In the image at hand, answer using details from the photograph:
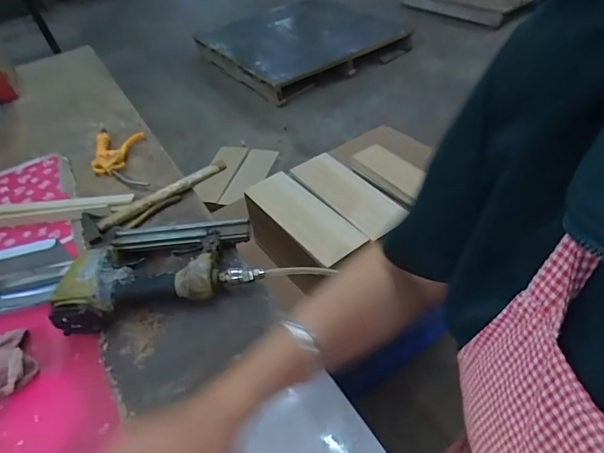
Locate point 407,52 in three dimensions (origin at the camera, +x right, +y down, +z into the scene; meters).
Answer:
(0.698, -1.148, 2.518)

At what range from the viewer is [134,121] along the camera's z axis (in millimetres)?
852

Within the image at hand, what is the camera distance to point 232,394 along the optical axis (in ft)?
0.99

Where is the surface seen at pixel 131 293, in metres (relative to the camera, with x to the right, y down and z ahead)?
(-0.216, 0.085, 0.496)

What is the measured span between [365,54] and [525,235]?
2.65 meters

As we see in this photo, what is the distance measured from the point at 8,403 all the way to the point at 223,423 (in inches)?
12.78

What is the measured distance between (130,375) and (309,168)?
557mm

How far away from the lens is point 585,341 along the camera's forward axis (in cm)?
16.7

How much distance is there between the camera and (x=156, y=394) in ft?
1.44

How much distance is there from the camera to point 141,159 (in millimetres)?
761

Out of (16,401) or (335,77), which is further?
(335,77)

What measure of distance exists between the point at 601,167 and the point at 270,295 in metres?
0.40

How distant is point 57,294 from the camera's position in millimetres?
470

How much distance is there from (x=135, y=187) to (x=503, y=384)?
65.9 cm

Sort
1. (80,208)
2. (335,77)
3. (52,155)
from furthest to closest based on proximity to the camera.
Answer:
1. (335,77)
2. (52,155)
3. (80,208)

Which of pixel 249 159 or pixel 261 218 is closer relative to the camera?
pixel 261 218

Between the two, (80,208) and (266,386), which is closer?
(266,386)

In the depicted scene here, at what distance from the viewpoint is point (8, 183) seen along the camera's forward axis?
0.75 metres

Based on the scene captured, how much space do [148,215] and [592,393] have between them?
61.6 centimetres

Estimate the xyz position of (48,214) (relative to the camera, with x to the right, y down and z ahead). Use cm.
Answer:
(-42.3, -2.0, 65.9)

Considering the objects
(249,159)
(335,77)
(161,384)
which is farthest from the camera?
(335,77)

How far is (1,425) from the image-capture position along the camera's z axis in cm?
43.5

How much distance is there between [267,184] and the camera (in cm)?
83.7
